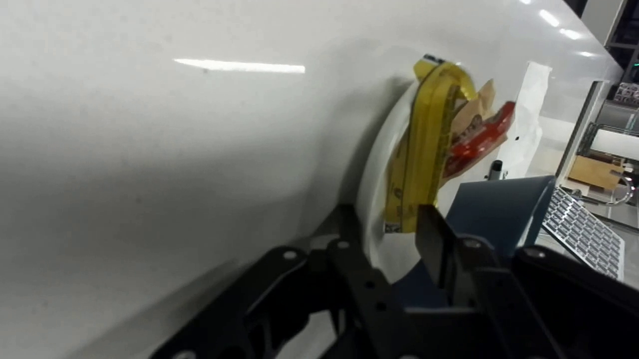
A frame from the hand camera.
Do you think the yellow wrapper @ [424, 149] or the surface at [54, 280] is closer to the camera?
surface at [54, 280]
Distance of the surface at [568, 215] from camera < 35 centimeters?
no
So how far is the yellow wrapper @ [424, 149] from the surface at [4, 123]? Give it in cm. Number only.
12.7
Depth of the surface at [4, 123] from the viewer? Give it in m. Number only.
0.068
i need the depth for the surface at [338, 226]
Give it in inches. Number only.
5.9
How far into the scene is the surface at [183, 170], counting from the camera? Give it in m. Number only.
0.101
